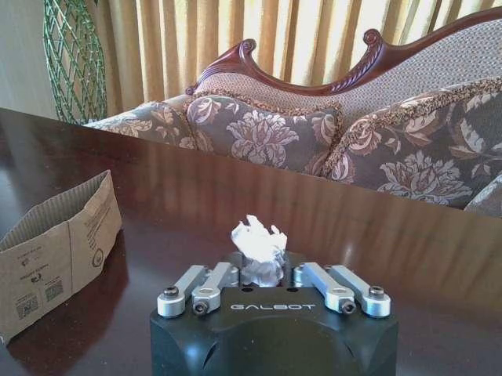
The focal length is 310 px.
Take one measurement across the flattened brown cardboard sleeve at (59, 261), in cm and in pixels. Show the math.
True size ≈ 5.9 cm
Endpoints: (25, 214), (80, 290)
Size in pixels = √((80 − 25)² + (290 − 214)²) = 94 px
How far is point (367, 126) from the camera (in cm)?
115.4
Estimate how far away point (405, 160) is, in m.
1.112
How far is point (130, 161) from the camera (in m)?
0.381
